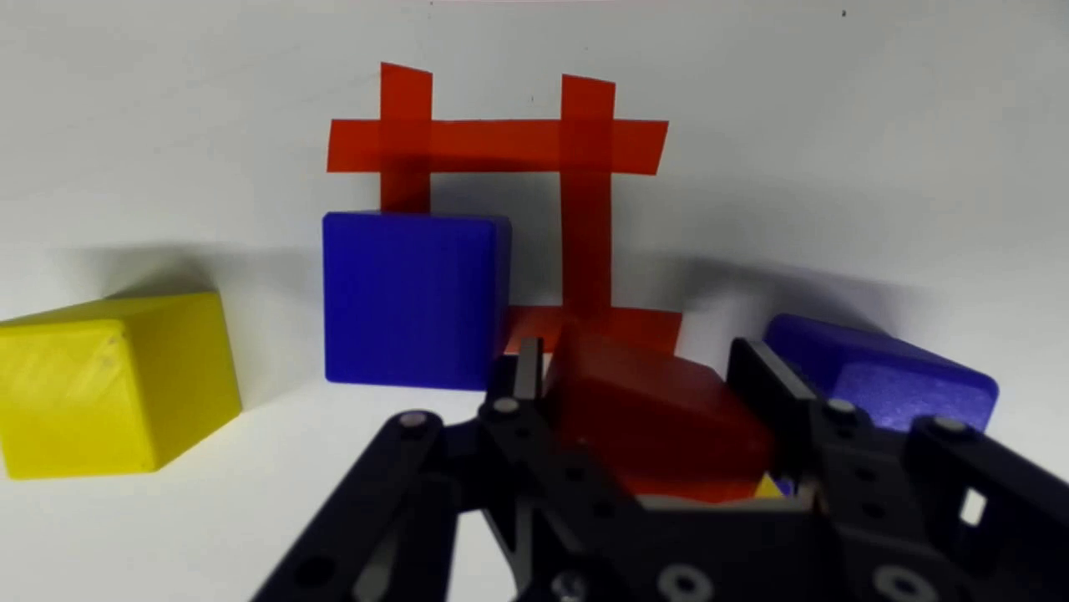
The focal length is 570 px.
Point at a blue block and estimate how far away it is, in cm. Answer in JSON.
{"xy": [413, 266], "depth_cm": 15.9}
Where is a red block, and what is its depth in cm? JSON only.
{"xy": [644, 404], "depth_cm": 13.3}
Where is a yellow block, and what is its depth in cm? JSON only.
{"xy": [117, 364], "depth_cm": 17.0}
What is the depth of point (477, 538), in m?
0.228
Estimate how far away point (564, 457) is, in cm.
10.0
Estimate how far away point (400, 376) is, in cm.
16.6
